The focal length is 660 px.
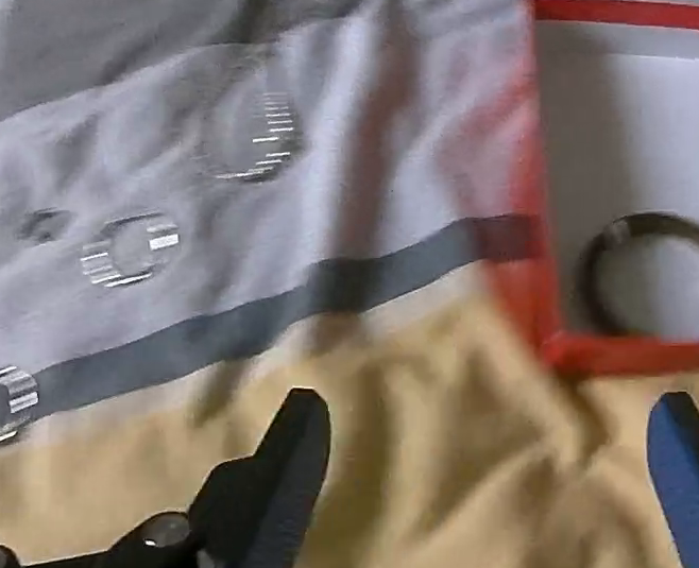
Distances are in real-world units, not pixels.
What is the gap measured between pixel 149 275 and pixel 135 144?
0.09m

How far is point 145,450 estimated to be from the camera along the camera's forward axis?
0.802 feet

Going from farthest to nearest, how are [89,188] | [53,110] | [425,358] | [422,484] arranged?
[53,110], [89,188], [425,358], [422,484]

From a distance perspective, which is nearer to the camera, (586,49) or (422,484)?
(422,484)

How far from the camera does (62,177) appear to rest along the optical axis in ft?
1.08

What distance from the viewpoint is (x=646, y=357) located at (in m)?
0.22

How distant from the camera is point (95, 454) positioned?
0.25 meters

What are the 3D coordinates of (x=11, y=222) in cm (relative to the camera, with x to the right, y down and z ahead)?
(-18.4, -2.9, 31.8)

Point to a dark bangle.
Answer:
[666, 276]

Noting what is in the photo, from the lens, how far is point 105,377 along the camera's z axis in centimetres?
26.5

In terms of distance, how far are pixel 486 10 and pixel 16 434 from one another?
1.139 feet

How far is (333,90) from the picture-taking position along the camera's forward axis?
13.59 inches

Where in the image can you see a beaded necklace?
(254, 138)

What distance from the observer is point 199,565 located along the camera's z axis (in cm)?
7.5

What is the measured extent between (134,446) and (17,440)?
60 millimetres

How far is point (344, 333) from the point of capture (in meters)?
0.26

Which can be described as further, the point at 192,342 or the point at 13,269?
the point at 13,269

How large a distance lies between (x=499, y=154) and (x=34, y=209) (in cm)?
24.4

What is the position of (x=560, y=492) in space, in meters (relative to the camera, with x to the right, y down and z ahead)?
(0.074, 0.077, 0.222)
